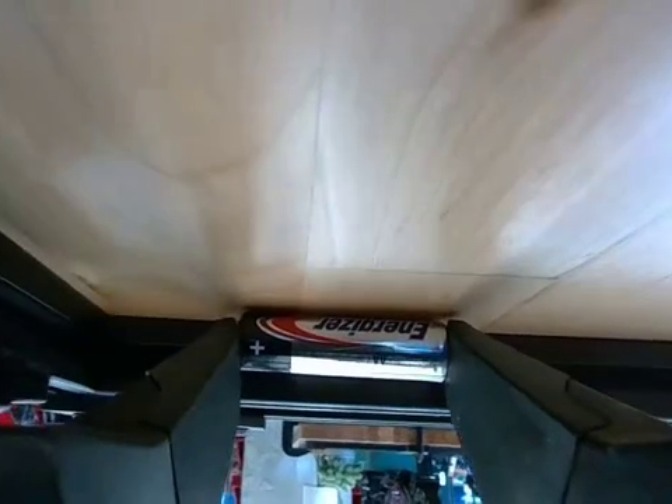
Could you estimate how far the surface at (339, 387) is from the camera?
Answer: Maybe 11.6 cm.
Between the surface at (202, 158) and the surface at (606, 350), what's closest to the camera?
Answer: The surface at (202, 158), it seems.
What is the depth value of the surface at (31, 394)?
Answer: Approximately 6.6 cm.
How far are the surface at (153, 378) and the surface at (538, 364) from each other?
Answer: About 6.4 cm.
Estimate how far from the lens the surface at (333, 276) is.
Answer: It's about 8.5 cm away.
